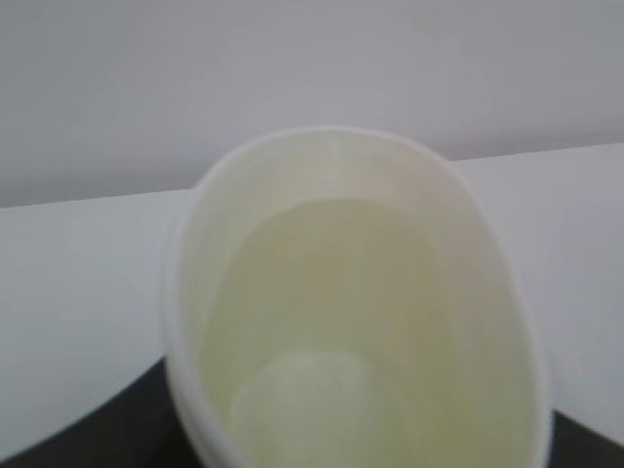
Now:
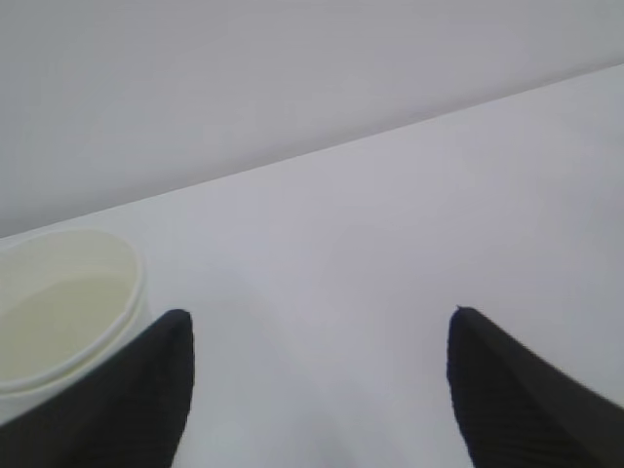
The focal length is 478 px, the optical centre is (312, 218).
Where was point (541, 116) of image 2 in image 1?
out of view
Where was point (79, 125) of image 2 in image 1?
[283, 73]
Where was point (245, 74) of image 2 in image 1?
[495, 36]
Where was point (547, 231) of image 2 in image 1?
out of view
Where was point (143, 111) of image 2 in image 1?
[359, 67]
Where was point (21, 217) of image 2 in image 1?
[196, 172]
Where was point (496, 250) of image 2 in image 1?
out of view
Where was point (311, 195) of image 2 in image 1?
[560, 213]
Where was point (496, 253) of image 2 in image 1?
out of view
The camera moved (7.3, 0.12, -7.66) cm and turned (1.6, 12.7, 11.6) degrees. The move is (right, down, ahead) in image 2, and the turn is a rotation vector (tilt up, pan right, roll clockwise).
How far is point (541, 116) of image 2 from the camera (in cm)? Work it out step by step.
Same point in image 1: out of view, so can't triangulate
Depth ≈ 46.5 cm
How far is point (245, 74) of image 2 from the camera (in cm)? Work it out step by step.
Same point in image 1: (495, 36)
Lens distortion: small
Without the rotation = (495, 36) rotated by (-1.6, -12.7, -11.6) degrees = (345, 39)
Parallax in x = 345 − 245 = 100 px
Pixels from centre = 345 − 312 = 33 px
Depth = (focal length × move right − pixels from centre × move ahead) / parallax = (478 × 7.3 − 33 × (-7.66)) / 100 = (3489.4 − (-252.78)) / 100 = 3742.18 / 100 = 37.4 cm
